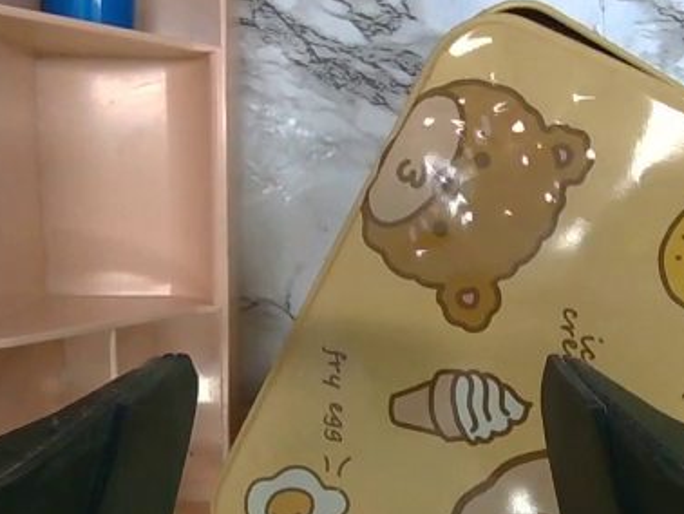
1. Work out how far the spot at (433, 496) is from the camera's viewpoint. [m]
0.197 m
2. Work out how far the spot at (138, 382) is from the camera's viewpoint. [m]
0.125 m
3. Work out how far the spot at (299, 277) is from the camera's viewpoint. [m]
0.270 m
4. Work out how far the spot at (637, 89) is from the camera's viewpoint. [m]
0.174 m
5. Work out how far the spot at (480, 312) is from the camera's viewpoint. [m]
0.191 m
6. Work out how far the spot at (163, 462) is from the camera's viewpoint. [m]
0.131 m
